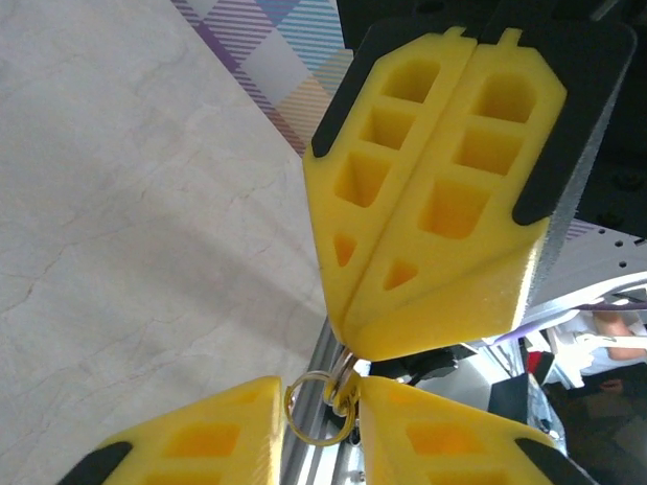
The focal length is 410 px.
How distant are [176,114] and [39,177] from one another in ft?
0.638

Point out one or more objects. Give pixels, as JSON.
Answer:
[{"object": "wire key ring", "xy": [321, 410]}]

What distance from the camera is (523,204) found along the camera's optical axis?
0.218 feet

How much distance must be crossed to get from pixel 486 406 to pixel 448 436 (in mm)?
771

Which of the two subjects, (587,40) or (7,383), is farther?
(7,383)

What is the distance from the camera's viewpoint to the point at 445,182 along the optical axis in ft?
0.242

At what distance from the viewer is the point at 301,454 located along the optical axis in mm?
380

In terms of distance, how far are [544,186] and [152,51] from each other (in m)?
0.541

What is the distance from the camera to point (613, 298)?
1.302ft

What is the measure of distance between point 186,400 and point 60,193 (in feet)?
0.629

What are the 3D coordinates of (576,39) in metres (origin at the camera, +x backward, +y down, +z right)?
(-0.072, -0.036, 0.045)

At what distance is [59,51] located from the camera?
38.5cm

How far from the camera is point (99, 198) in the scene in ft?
1.133

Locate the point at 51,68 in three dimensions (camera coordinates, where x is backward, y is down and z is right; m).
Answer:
(-0.369, -0.160, -0.249)

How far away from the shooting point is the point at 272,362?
0.407 m

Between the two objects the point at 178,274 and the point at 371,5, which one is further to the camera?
the point at 178,274

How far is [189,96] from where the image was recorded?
0.509 meters

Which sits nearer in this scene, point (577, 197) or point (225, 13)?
point (577, 197)
